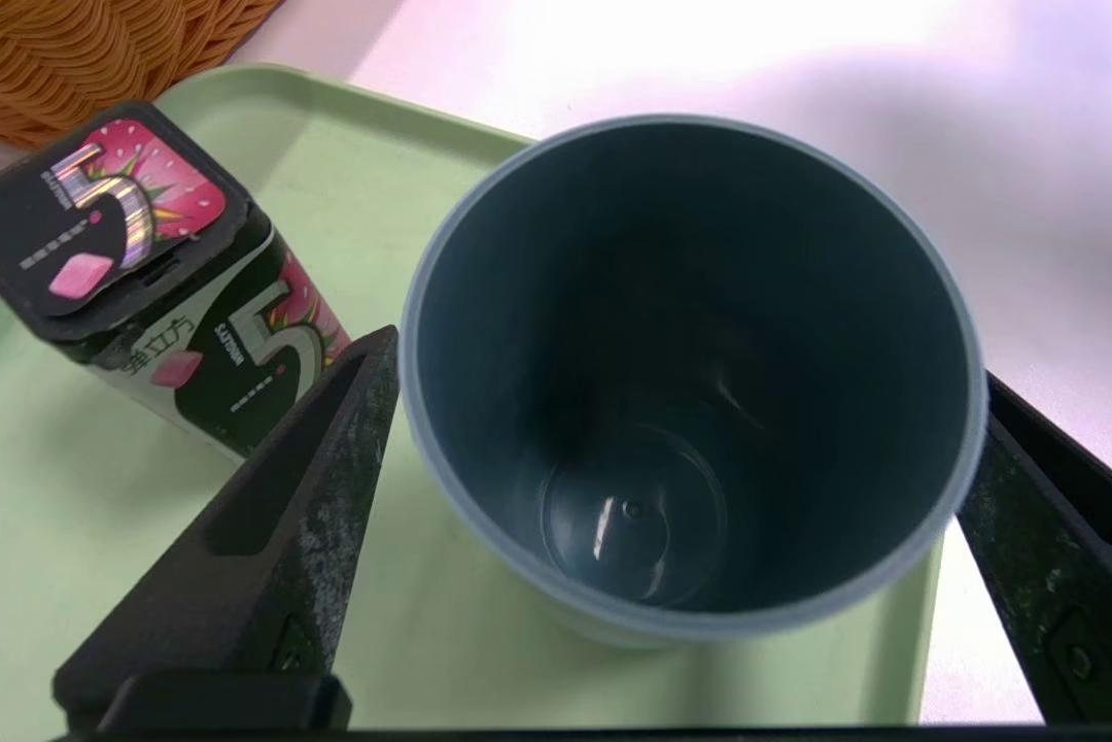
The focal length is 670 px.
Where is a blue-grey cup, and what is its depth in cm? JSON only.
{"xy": [693, 380], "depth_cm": 14.5}
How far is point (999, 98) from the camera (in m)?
0.250
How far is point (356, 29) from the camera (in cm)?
25.7
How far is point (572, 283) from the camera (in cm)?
11.7
